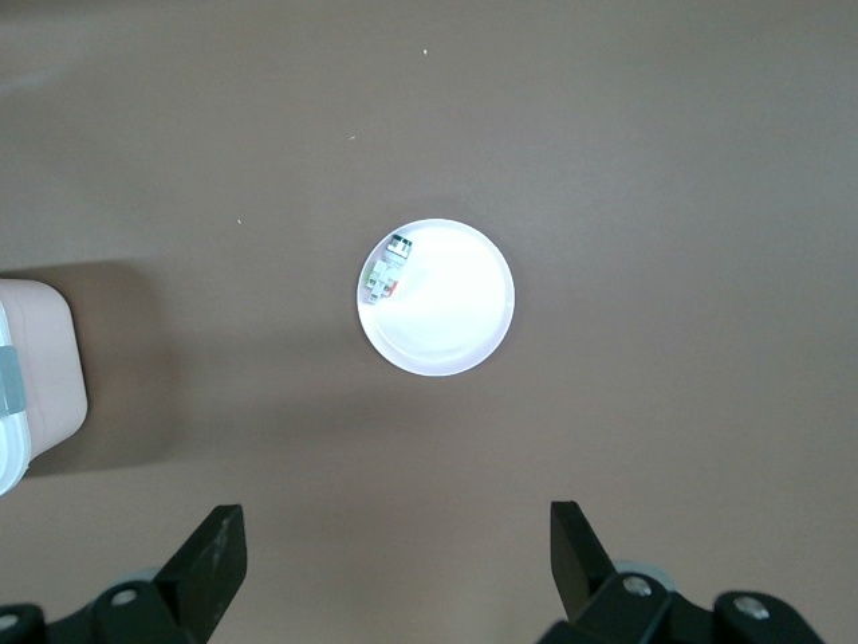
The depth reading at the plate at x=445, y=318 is 24.6 inches.
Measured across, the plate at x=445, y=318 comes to 7.3 inches.
